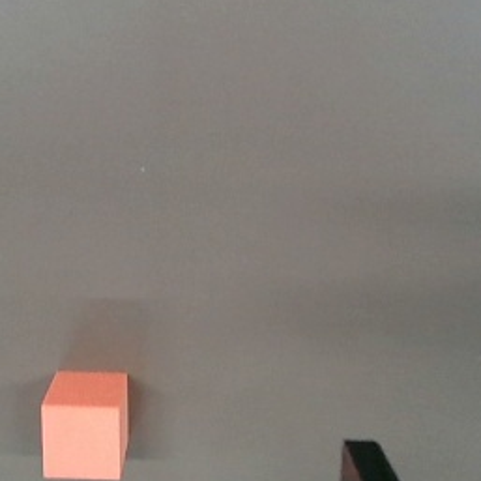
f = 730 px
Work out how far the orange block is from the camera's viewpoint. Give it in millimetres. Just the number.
566
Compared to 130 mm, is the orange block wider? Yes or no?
no
